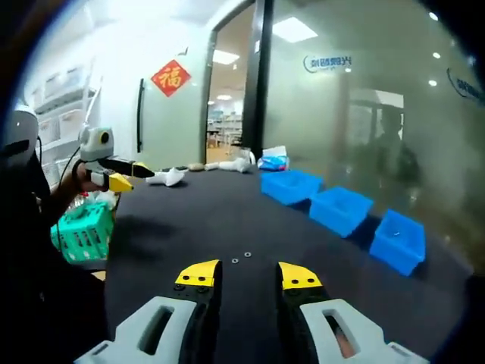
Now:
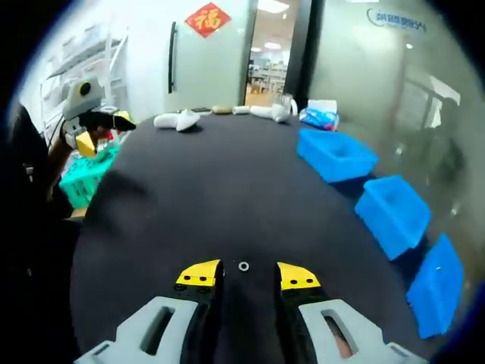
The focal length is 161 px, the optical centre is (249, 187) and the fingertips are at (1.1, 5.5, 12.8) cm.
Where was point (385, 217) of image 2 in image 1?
[334, 214]
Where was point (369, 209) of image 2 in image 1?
[320, 212]
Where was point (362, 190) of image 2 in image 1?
[310, 201]
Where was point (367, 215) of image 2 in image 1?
[320, 217]
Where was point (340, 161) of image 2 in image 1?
[294, 189]
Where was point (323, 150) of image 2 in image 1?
[281, 184]
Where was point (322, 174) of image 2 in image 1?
[282, 201]
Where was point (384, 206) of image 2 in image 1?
[332, 208]
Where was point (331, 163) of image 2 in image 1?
[288, 191]
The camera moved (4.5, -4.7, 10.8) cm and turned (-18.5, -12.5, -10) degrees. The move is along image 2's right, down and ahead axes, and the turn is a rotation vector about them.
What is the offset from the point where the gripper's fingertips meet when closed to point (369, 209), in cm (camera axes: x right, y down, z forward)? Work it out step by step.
In image 1: (320, 212)
Lens distortion: large, but it has little effect on this depth
Without the rotation = (320, 212) rotated by (18.5, 12.5, 10) degrees = (364, 176)
Shift in y = 176 − 209 = -33 px
Pixels from centre = 176 − 187 = -11 px
Depth = (focal length × move down − pixels from centre × move ahead) ÷ shift = (161 × (-4.7) − (-11) × 10.8) ÷ (-33) = (-756.7 − (-118.8)) ÷ (-33) = -637.9 ÷ (-33) = 19.3 cm
Right of the camera ≈ 18.1 cm
Down from the camera ≈ 3.4 cm
Offset = (right, down, depth) − fingertips = (18.1, 3.4, 19.3) − (1.1, 5.5, 12.8) = (17.0, -2.1, 6.5) cm
Is that point where the fingertips would close? no
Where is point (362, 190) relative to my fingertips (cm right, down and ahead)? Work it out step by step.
In image 1: (310, 201)
Lens distortion: too large to triangulate
Estimated depth ≈ 26.1 cm
Right of the camera ≈ 22.2 cm
Down from the camera ≈ 0.7 cm
Offset = (right, down, depth) − fingertips = (22.2, 0.7, 26.1) − (1.1, 5.5, 12.8) = (21.1, -4.8, 13.3) cm
Is that point where the fingertips would close? no
